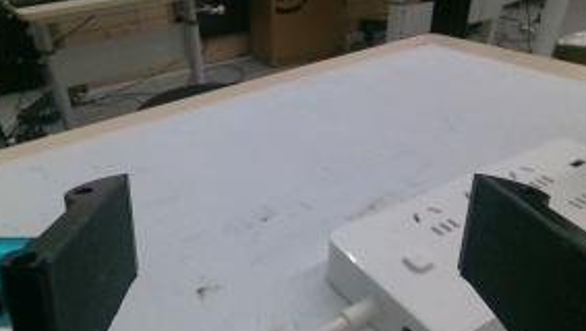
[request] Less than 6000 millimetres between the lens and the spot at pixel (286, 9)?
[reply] Yes.
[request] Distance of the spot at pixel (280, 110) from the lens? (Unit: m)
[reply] 0.468 metres.
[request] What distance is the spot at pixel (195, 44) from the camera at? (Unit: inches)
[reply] 76.6 inches.
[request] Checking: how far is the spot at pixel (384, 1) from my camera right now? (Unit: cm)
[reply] 291.6 centimetres.
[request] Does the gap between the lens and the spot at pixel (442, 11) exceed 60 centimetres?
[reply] Yes.
